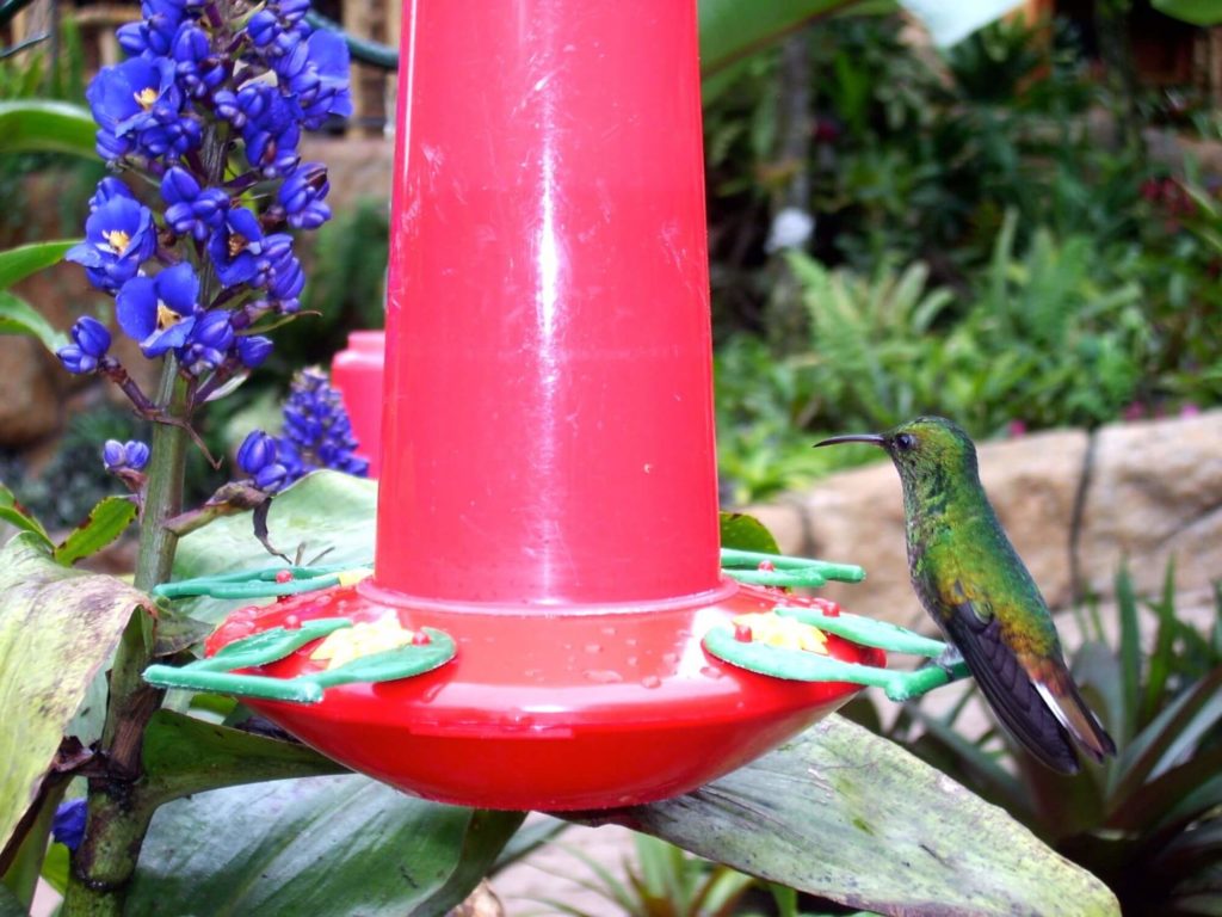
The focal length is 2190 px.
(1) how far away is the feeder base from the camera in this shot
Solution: 53.3 cm
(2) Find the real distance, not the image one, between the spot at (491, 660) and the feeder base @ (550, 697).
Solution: 2.2 cm
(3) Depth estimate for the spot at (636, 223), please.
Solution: 60.0 cm
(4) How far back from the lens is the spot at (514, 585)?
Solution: 58.5 cm
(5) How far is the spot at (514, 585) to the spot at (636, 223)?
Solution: 10.5 cm
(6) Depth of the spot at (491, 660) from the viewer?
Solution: 54.8 cm
